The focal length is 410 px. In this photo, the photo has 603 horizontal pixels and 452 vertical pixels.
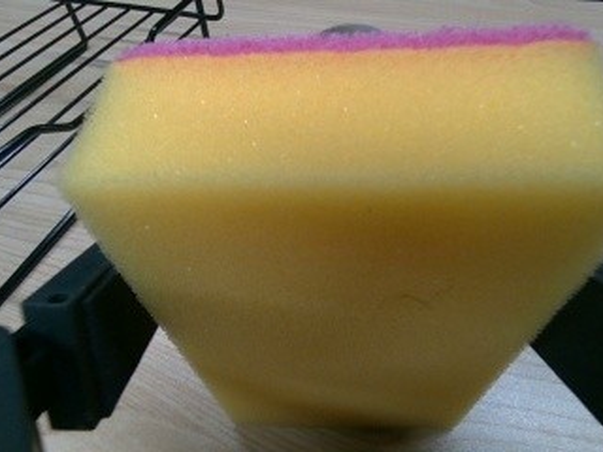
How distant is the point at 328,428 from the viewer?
0.128 metres

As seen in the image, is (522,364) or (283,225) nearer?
(283,225)

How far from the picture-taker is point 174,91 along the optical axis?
0.180ft

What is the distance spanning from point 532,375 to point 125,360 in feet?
0.412

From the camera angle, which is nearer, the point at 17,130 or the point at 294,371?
the point at 294,371

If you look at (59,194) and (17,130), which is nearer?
(59,194)

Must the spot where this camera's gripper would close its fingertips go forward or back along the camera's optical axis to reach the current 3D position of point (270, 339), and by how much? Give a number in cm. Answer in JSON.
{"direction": "back", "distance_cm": 3.6}

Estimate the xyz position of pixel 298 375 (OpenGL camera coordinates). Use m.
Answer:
(-0.001, -0.033, -0.091)

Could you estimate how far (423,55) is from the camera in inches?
2.18

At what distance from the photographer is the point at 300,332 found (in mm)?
74

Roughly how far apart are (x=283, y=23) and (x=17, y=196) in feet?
0.679

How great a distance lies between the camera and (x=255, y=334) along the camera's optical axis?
0.075 metres

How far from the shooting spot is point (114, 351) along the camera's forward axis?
75 mm

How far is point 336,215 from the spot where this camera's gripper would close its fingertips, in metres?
0.064

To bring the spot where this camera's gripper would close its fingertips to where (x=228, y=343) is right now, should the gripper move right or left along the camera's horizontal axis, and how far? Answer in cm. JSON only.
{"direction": "left", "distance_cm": 2.3}

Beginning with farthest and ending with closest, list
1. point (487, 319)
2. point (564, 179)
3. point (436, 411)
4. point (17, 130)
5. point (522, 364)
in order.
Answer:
1. point (17, 130)
2. point (522, 364)
3. point (436, 411)
4. point (487, 319)
5. point (564, 179)

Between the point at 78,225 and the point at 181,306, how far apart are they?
152 millimetres

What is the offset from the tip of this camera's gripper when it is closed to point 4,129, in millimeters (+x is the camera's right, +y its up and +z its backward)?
(-184, 64, -127)

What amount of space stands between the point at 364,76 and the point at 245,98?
1.6 cm

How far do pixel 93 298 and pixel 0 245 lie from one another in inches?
6.12

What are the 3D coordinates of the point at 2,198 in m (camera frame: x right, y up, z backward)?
(-0.148, 0.014, -0.201)

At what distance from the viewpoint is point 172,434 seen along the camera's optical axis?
13.1cm

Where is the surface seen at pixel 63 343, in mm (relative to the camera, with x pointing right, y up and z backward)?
(-38, -19, -66)

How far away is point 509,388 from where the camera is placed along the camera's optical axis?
0.132m

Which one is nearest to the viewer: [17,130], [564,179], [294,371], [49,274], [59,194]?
[564,179]

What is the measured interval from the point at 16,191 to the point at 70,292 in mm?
177

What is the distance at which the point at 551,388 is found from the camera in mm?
132
